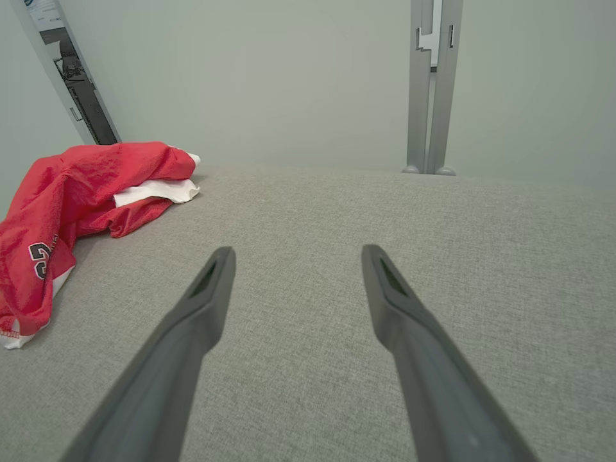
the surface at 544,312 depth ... 21 centimeters
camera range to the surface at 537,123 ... 57 centimeters
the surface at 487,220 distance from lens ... 30 centimeters
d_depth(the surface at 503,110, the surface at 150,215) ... 19 centimeters
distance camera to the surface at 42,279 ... 28 centimeters
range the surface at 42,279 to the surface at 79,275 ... 4 centimeters
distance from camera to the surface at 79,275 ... 32 centimeters
